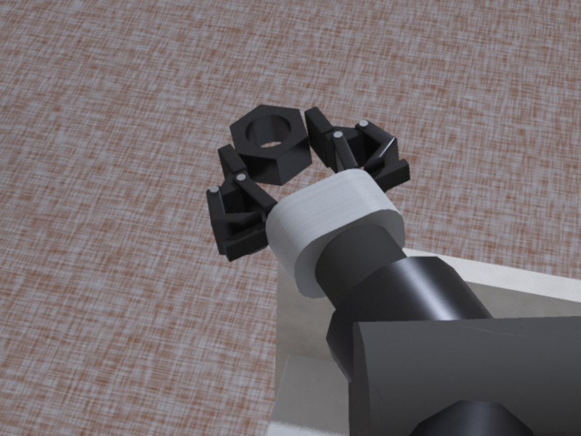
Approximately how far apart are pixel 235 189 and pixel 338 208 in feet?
0.200

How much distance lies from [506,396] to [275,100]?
1.660m

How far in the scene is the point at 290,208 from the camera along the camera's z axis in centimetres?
58.8

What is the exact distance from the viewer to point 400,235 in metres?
0.598

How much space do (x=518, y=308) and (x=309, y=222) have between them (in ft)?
1.042

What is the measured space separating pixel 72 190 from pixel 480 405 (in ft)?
5.047

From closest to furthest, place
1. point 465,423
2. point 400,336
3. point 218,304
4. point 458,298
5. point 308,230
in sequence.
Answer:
point 465,423 < point 400,336 < point 458,298 < point 308,230 < point 218,304

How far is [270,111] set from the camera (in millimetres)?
653

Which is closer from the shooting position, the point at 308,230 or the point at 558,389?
the point at 558,389

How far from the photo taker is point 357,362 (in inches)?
20.30

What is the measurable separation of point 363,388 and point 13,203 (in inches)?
59.39

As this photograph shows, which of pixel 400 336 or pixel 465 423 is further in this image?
pixel 400 336

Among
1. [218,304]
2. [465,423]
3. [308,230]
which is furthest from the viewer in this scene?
[218,304]

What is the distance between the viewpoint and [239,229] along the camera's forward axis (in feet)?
1.977

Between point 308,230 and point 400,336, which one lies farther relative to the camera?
point 308,230

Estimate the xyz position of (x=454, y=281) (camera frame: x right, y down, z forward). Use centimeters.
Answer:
(7.2, 2.8, 53.9)

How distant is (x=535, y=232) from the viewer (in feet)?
6.267

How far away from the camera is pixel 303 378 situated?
0.933 m

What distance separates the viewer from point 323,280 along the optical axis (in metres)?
0.575

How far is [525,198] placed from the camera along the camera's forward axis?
1960 millimetres

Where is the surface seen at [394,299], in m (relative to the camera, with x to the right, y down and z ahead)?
(0.045, 0.035, 0.526)

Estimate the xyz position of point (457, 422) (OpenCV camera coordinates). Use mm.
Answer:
(63, 78, 464)

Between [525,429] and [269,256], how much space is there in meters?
1.395
